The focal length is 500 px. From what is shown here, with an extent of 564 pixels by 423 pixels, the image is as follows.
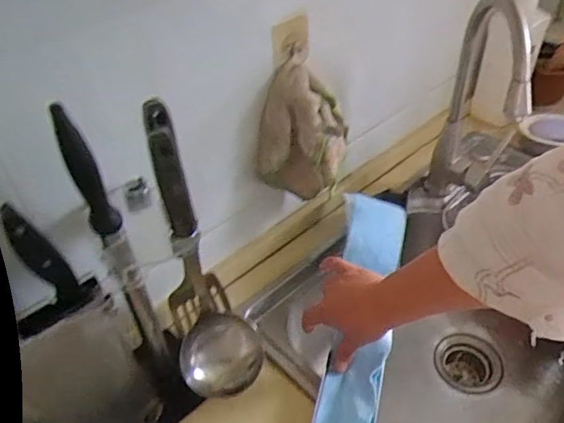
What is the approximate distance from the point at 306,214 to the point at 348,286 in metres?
0.241

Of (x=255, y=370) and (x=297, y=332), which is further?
(x=297, y=332)

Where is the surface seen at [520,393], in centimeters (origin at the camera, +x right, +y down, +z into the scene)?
(39.5, 30.1, 83.1)

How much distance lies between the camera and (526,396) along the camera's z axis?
2.718 ft

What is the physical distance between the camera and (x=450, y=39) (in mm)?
1040

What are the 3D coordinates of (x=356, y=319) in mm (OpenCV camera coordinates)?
(83, 121, 562)

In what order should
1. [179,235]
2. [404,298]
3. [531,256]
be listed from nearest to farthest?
1. [531,256]
2. [179,235]
3. [404,298]

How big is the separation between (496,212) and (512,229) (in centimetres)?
2.0

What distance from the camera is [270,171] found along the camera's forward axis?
26.25 inches

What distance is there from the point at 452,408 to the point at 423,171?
420mm

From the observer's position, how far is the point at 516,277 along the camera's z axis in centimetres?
39.5

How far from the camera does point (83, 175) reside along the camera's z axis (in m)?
0.414

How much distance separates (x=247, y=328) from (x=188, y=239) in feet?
0.552

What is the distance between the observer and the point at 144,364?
0.623 meters

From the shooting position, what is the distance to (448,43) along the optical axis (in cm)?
104.9

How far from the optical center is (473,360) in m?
0.912

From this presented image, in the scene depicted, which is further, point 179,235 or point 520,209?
point 179,235

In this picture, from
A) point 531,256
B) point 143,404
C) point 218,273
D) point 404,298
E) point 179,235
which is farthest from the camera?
point 218,273

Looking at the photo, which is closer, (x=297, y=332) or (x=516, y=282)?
(x=516, y=282)

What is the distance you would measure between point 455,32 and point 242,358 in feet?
2.671

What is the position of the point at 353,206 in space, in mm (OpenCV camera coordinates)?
(104, -7, 737)

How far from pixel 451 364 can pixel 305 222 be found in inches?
15.36

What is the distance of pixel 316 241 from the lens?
81.3 centimetres
